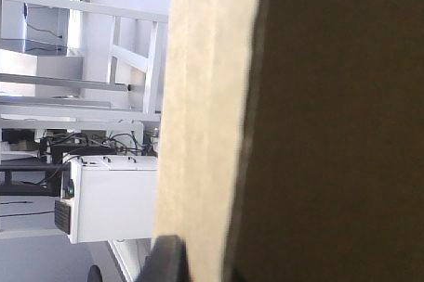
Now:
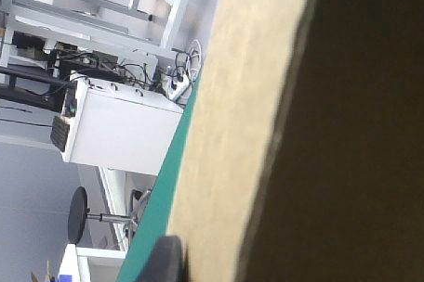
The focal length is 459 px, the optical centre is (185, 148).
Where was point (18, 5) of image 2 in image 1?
[1, 104]
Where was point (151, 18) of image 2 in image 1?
[129, 87]
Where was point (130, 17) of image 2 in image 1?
[110, 91]
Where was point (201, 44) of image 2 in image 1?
hidden
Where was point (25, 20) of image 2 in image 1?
[11, 116]
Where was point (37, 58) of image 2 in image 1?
[29, 149]
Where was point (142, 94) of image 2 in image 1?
[135, 160]
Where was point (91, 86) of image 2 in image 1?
[85, 164]
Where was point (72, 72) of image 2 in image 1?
[65, 155]
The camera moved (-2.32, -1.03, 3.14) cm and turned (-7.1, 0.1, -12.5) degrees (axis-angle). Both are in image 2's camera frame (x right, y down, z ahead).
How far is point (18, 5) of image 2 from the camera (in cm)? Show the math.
Same point in image 1: (1, 104)
Lens distortion: small
Corrected for the turn = (1, 104) rotated by (7.1, -0.1, 12.5) degrees = (16, 6)
Disparity in x = 16 − 18 = -2 px, too small to triangulate
Depth by eye ≈ 264.8 cm
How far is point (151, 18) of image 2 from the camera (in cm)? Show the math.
Same point in image 1: (129, 87)
Lens distortion: small
Corrected for the turn = (129, 87) rotated by (7.1, -0.1, 12.5) degrees = (148, 17)
Disparity in x = 148 − 151 = -3 px, too small to triangulate
Depth by eye ≈ 341.0 cm
